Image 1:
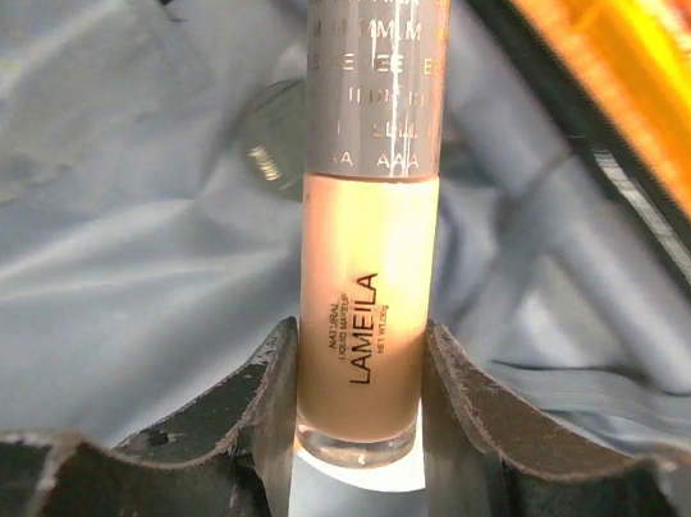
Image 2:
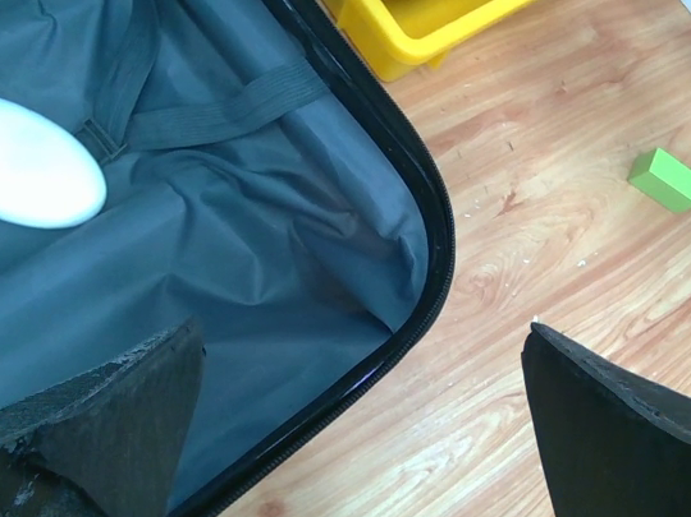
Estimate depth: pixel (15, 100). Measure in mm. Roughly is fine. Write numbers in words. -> three hundred twenty-six millimetres
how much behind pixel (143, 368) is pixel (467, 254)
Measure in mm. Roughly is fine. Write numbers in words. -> two hundred seventy-seven millimetres
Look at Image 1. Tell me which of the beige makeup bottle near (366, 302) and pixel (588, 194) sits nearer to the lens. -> the beige makeup bottle near (366, 302)
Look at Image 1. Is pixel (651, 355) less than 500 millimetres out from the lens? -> yes
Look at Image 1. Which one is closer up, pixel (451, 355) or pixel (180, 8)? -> pixel (451, 355)
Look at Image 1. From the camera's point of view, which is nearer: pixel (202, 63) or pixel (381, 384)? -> pixel (381, 384)
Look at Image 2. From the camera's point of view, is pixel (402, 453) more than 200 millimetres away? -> yes
